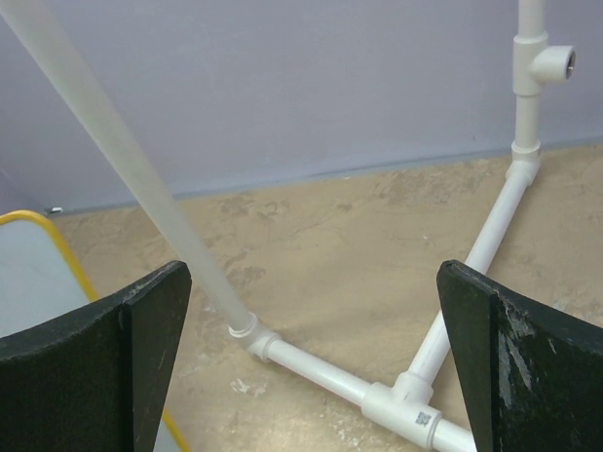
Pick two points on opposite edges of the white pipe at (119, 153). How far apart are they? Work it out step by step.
Actual size ~ 2.5 cm
Edges: (109, 162), (136, 142)
Size in the image = sqrt((136 - 109)**2 + (162 - 142)**2) = 34 px
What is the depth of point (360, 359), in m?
0.446
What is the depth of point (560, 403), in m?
0.080
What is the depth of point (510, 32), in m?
0.512
